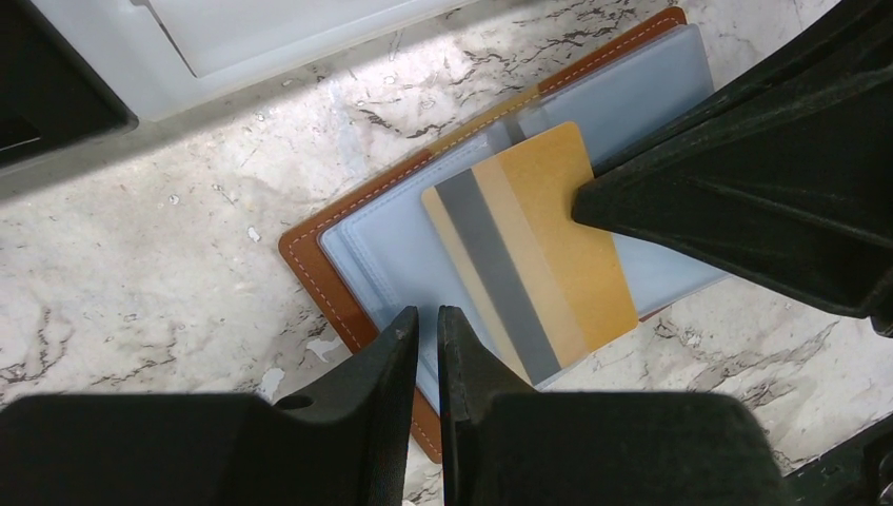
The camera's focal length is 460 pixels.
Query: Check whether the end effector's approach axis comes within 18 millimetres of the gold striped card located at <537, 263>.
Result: no
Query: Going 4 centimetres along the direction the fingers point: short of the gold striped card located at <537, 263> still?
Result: no
